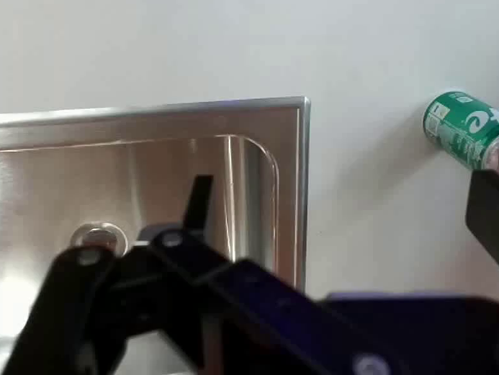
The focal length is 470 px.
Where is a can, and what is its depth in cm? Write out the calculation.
Location: (490, 140)
Edge pixels: (467, 166), (497, 108)
Size in the image = √((497 - 467)² + (166 - 108)²) = 65 px
True size ≈ 5.7 cm
Distance from the camera = focal length · true size / size in the image = 470 · 5.7 / 65 = 41.2 cm
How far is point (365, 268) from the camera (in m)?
0.533
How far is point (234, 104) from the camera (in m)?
0.435
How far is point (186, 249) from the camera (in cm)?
11.2
